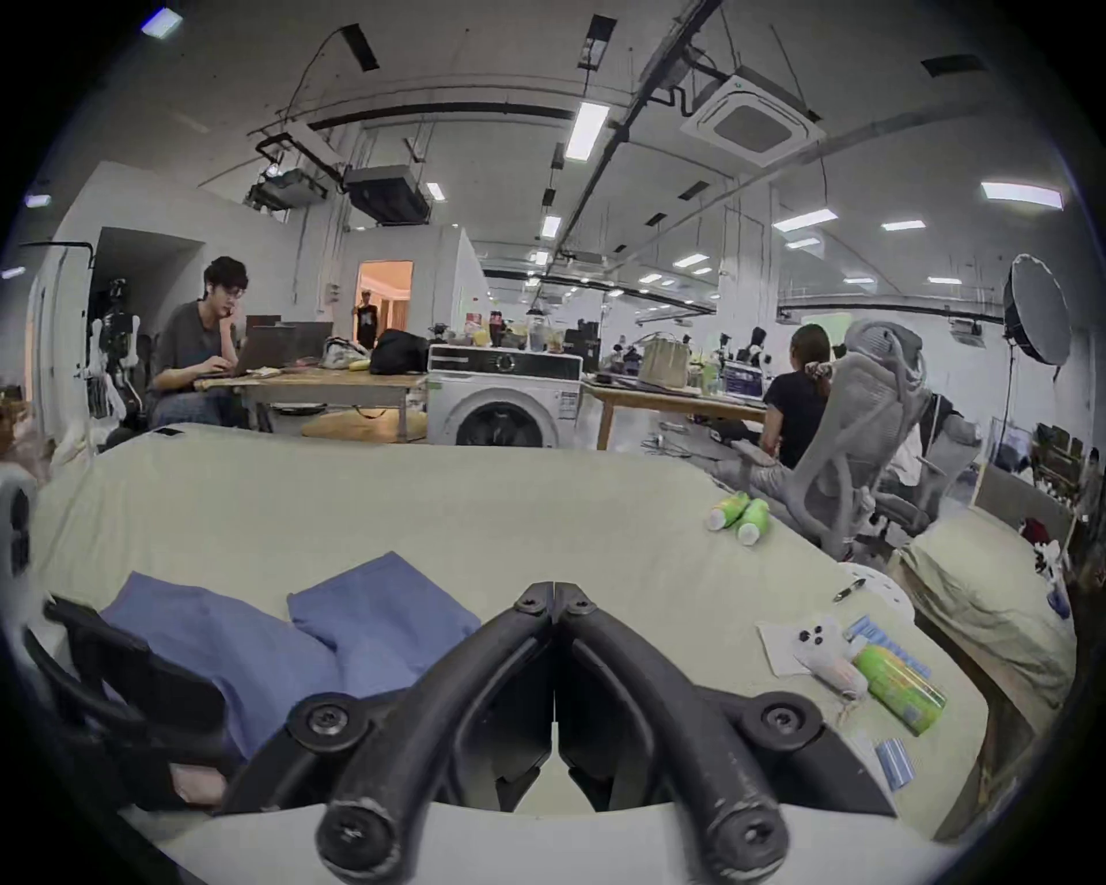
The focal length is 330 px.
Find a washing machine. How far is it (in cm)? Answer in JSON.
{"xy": [485, 394], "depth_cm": 120.6}
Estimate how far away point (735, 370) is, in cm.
159.6
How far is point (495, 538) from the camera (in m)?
0.484
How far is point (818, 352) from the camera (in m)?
0.995
